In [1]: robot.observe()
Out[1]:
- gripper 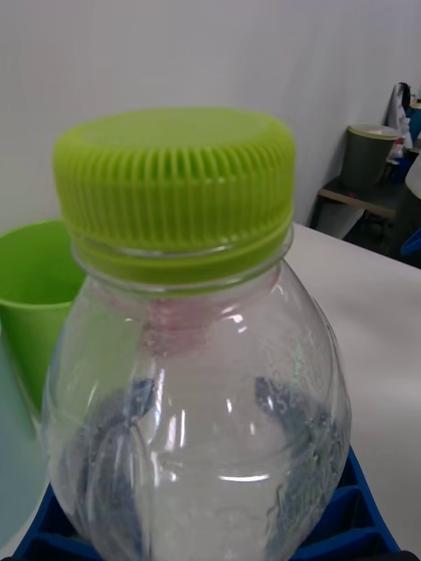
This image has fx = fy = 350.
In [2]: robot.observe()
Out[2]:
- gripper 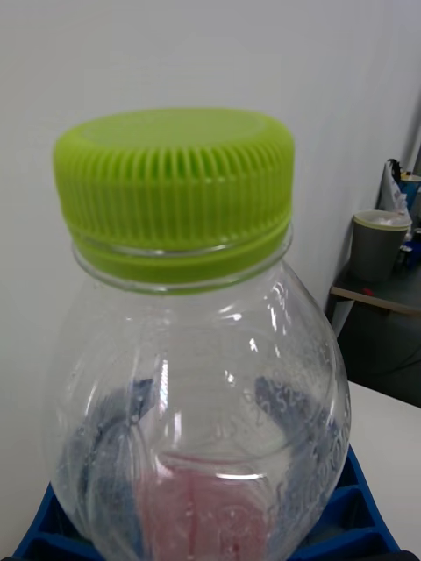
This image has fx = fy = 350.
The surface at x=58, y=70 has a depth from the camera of 20.4 cm.
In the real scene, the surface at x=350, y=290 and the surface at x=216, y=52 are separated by 111.6 cm, point to point.
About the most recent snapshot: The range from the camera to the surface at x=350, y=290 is 128.2 cm.
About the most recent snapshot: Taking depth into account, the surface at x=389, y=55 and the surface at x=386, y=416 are 105.7 cm apart.
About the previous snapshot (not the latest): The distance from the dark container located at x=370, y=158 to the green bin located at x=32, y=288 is 142.6 cm.
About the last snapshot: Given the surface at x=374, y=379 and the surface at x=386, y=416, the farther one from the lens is the surface at x=374, y=379.
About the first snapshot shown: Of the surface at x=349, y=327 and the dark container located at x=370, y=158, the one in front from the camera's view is the surface at x=349, y=327.
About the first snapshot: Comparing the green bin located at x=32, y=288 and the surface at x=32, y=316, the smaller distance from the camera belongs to the surface at x=32, y=316.
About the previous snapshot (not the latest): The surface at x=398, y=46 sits 154.8 cm from the camera.
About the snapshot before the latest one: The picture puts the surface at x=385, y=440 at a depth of 44.7 cm.
